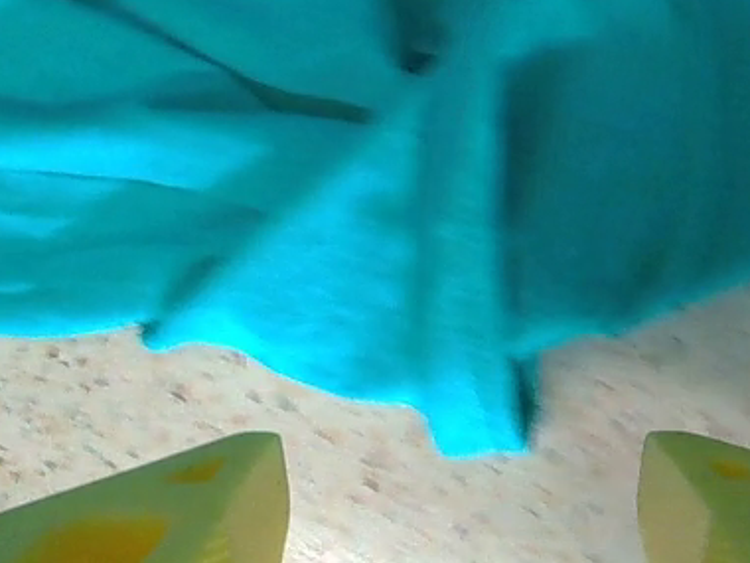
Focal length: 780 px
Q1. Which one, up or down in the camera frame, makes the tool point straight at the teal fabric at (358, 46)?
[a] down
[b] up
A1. [b]

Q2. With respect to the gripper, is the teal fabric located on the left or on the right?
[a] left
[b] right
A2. [a]

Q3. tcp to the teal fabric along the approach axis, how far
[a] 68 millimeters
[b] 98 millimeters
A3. [b]

